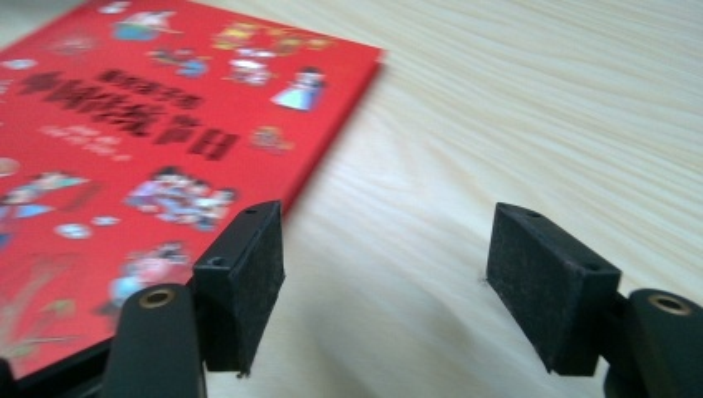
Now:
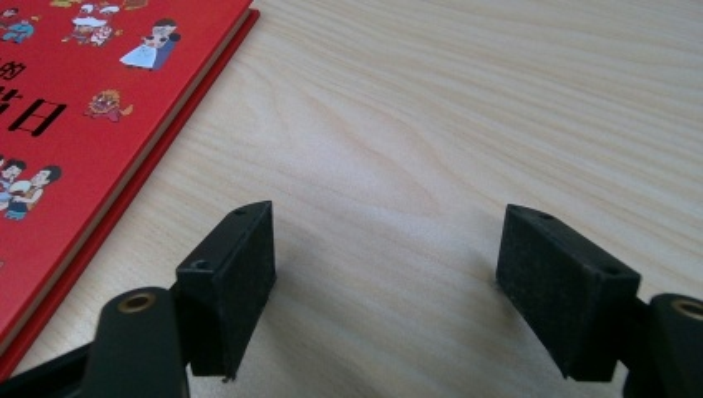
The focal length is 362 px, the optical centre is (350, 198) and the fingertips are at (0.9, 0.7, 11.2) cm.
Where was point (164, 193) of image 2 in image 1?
[311, 220]
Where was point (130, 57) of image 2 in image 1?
[285, 98]
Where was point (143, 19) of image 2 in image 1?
[293, 65]
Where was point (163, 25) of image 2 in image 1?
[310, 72]
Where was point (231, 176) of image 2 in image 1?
[367, 212]
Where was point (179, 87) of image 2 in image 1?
[328, 129]
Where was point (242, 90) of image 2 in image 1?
[372, 135]
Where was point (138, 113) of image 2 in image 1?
[294, 148]
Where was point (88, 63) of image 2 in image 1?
[250, 101]
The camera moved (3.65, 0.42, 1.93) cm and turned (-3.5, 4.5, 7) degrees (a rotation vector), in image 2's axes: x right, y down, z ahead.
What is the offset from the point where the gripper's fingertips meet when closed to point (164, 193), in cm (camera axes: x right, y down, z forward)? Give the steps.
In image 1: (311, 220)
Lens distortion: small
Corrected for the turn = (311, 220) rotated by (3.5, -4.5, -7) degrees = (284, 204)
Shift in x = 284 − 164 = 120 px
Pixels from centre = 284 − 350 = -66 px
Depth = (focal length × move right − pixels from centre × move ahead) ÷ shift = (362 × 3.65 − (-66) × 1.93) ÷ 120 = (1321.3 − (-127.38)) ÷ 120 = 1448.68 ÷ 120 = 12.1 cm
Right of the camera = (x − centre x) × depth ÷ focal length = (164 − 350) × 12.1 ÷ 362 = -6.2 cm
Down from the camera = (y − centre y) × depth ÷ focal length = (193 − 198) × 12.1 ÷ 362 = -0.2 cm
From the fingertips = (right, down, depth) − fingertips = (-6.2, -0.2, 12.1) − (0.9, 0.7, 11.2) = (-7.1, -0.9, 0.9) cm
Would the fingertips close on that exact spot? no
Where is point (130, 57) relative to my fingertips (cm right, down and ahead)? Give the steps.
In image 1: (285, 98)
Lens distortion: small
Corrected for the turn = (285, 98) rotated by (3.5, -4.5, -7) degrees = (240, 82)
Shift in x = 240 − 130 = 110 px
Pixels from centre = 240 − 350 = -110 px
Depth = (focal length × move right − pixels from centre × move ahead) ÷ shift = (362 × 3.65 − (-110) × 1.93) ÷ 110 = (1321.3 − (-212.3)) ÷ 110 = 1533.6 ÷ 110 = 13.9 cm
Right of the camera ≈ -8.6 cm
Down from the camera ≈ -5.5 cm
From the fingertips = (right, down, depth) − fingertips = (-8.6, -5.5, 13.9) − (0.9, 0.7, 11.2) = (-9.5, -6.2, 2.7) cm
Would the fingertips close on that exact spot? no
